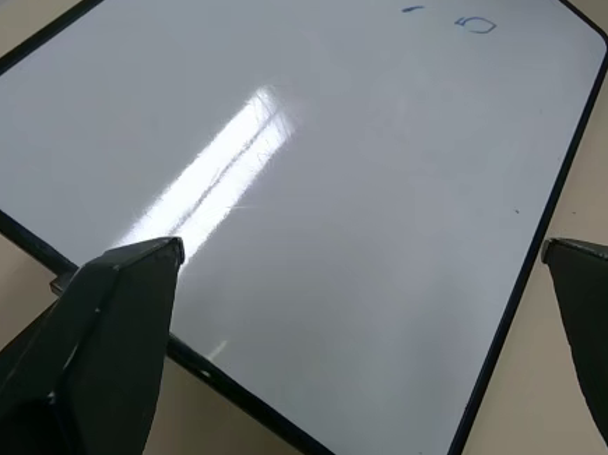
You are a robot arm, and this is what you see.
<question>Which object, the spot at pixel <90, 271> or the spot at pixel <361, 207>, has more distance to the camera?</question>
<answer>spot at pixel <361, 207></answer>
<question>Give me the depth of the spot at pixel <372, 416>. I need it in mm. A rough figure will do.</question>
<answer>161</answer>
<question>What's the camera depth reading for the spot at pixel <147, 186>? I need it in mm. A rough figure will do.</question>
<answer>162</answer>
<question>Estimate the camera's range to the spot at pixel <399, 16>. I need it in mm. A rough figure will do.</question>
<answer>233</answer>
<question>Quick one: depth of the spot at pixel <58, 77>? I need it in mm. A rough figure will do.</question>
<answer>163</answer>
